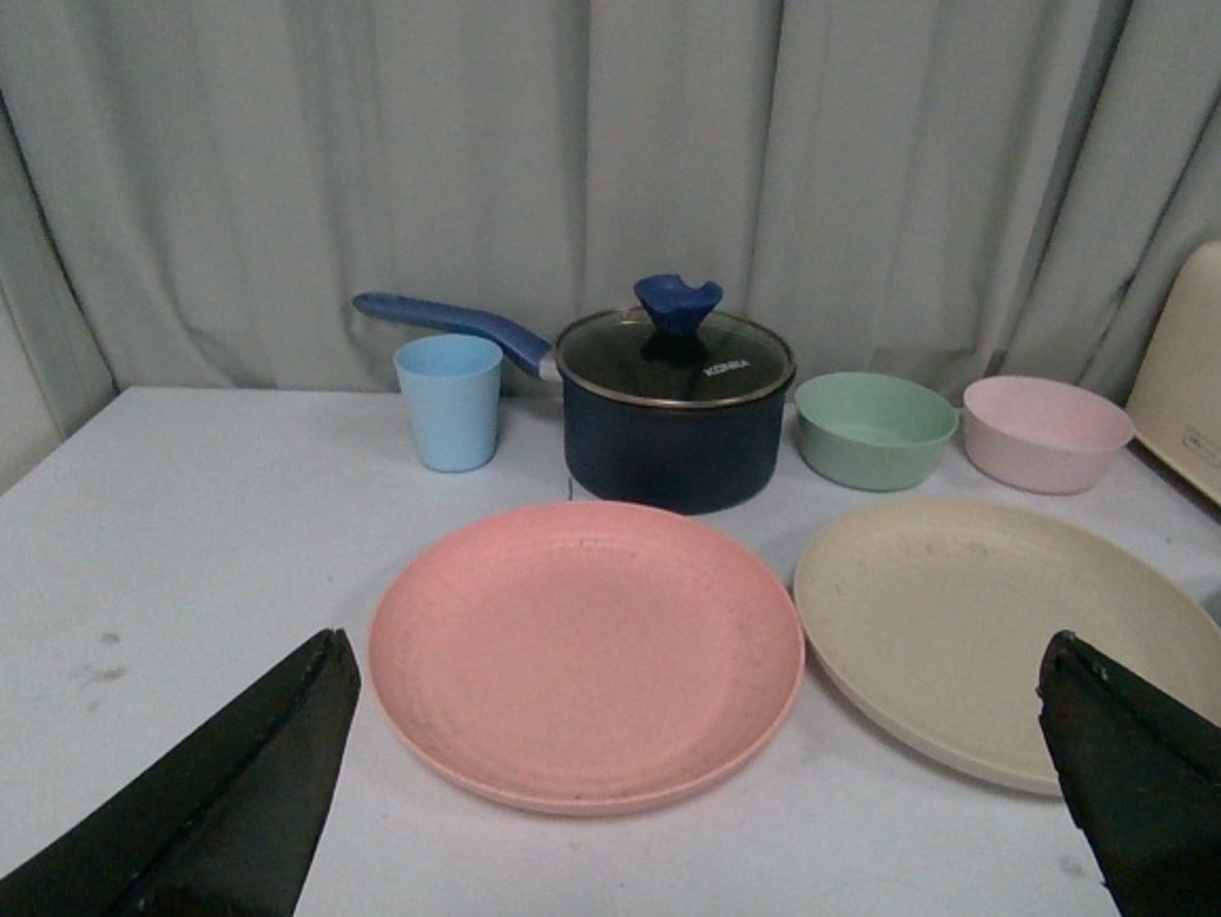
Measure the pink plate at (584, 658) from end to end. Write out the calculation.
True size ≈ 22.1 cm
Edge pixels: (368, 659), (801, 659)
Size in the image = 801 − 368 = 433 px
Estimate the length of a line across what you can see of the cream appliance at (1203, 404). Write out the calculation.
True size ≈ 18.3 cm
Edge pixels: (1203, 246), (1203, 493)
Size in the image = 493 − 246 = 247 px
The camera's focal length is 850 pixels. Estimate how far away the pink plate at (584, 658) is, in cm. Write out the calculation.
Depth = focal length × true size / size in the image = 850 × 22.1 / 433 = 43.4 cm
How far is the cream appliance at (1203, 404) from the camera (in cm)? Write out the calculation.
Depth = focal length × true size / size in the image = 850 × 18.3 / 247 = 63.0 cm
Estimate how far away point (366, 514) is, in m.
0.59
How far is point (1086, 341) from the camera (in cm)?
68.4
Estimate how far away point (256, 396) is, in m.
0.75
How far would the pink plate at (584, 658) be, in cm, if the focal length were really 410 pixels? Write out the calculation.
Depth = focal length × true size / size in the image = 410 × 22.1 / 433 = 20.9 cm
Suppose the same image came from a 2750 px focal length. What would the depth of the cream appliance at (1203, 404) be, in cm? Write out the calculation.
Depth = focal length × true size / size in the image = 2750 × 18.3 / 247 = 203.7 cm
